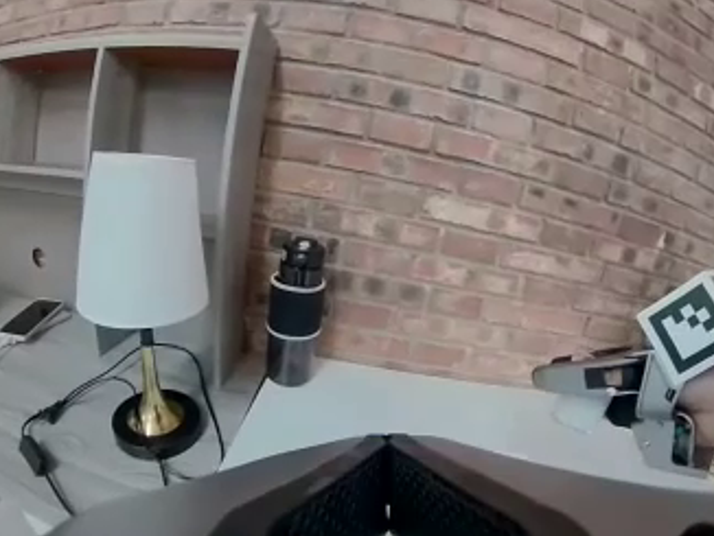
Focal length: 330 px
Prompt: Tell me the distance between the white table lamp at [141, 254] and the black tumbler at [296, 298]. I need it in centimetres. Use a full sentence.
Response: A straight line from the white table lamp at [141, 254] to the black tumbler at [296, 298] would be 24 cm long.

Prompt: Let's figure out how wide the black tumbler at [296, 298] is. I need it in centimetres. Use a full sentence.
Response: Side to side, the width of the black tumbler at [296, 298] is about 9 cm.

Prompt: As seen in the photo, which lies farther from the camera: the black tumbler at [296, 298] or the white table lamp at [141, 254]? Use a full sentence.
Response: For the black tumbler at [296, 298] versus the white table lamp at [141, 254], the deeper object is the black tumbler.

